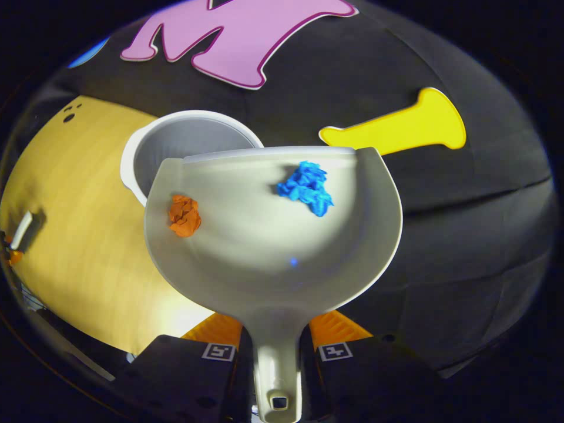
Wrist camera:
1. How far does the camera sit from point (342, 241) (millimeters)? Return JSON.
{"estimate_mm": 158}
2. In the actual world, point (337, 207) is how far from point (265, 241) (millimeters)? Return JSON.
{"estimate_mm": 75}
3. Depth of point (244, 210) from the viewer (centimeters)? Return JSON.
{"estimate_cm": 16.7}
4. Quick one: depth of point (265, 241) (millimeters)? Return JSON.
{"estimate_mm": 161}
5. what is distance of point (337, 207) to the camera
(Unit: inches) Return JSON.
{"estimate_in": 6.7}
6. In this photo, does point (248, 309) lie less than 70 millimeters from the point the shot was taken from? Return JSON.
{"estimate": false}
